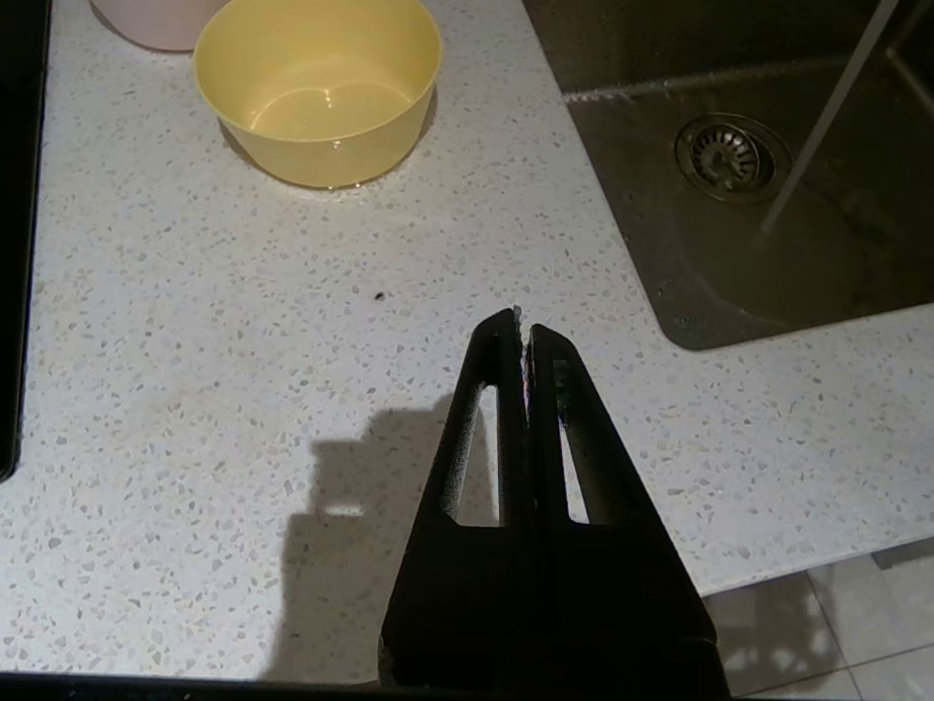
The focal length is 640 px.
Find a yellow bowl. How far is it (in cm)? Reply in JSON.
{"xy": [318, 90], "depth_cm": 35.3}
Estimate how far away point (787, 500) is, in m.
0.26
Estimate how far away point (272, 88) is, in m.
0.35
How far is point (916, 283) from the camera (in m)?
0.56
